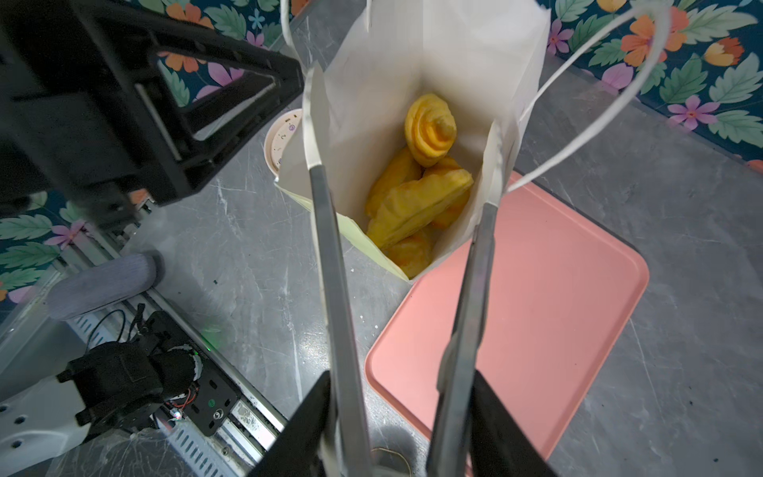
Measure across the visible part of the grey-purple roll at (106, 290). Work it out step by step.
Real size: about 6.2 cm
Opposite edges: (98, 265), (111, 304)
Size in pixels = sqrt((111 - 98)^2 + (304 - 265)^2) = 41 px
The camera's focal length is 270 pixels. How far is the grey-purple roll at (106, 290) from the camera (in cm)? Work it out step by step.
Distance from the camera = focal length * real size / size in pixels = 270 * 6.2 / 41 = 40.8 cm
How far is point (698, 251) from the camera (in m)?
0.40
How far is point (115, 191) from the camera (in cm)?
9.7
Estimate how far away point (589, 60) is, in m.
0.47
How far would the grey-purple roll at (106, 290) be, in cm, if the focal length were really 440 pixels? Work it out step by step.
Distance from the camera = focal length * real size / size in pixels = 440 * 6.2 / 41 = 66.5 cm
